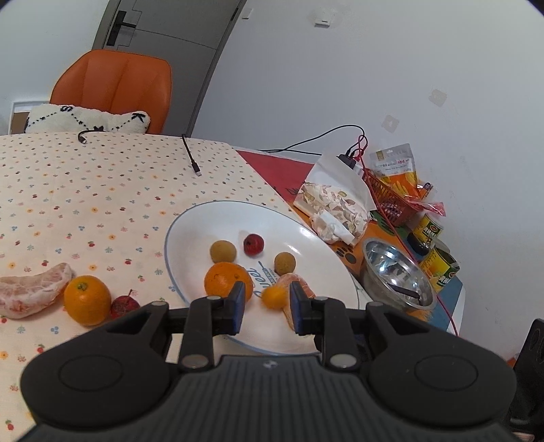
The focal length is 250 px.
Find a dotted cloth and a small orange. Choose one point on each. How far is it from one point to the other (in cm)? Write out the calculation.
Dotted cloth: at (97, 206), depth ~ 25.2 cm
Small orange: at (272, 296), depth ~ 23.8 cm
Gap across the image ~ 22.9 cm
Depth gap = 25.2 - 23.8 = 1.4 cm
Total distance = sqrt(gap across the image**2 + depth gap**2) = sqrt(22.9**2 + 1.4**2) = 22.9 cm
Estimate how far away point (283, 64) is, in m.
1.083
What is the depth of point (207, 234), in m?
0.275
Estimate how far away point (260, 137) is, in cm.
124.3
